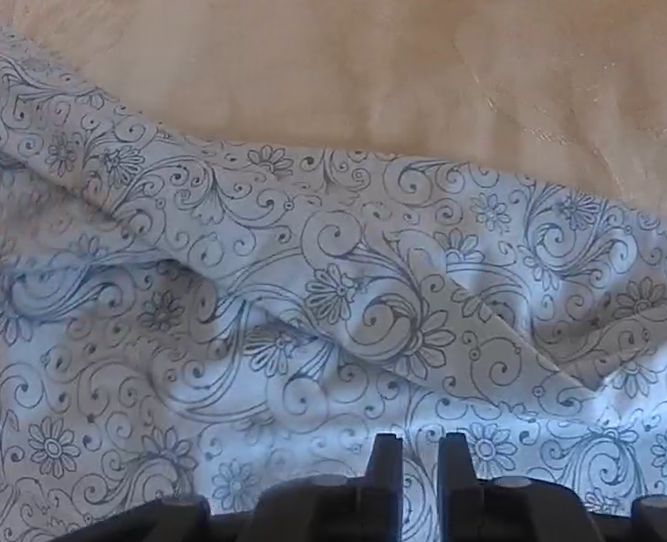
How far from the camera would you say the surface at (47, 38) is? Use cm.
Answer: 26.2cm
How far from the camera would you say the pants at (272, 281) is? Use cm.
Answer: 22.6cm
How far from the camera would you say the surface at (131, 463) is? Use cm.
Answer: 21.4cm
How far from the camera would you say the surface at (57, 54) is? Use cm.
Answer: 26.0cm
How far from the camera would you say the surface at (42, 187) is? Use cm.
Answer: 24.7cm
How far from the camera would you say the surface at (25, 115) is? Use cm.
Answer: 25.0cm
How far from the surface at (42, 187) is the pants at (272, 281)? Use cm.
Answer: 10.2cm
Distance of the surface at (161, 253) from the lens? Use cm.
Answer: 22.6cm
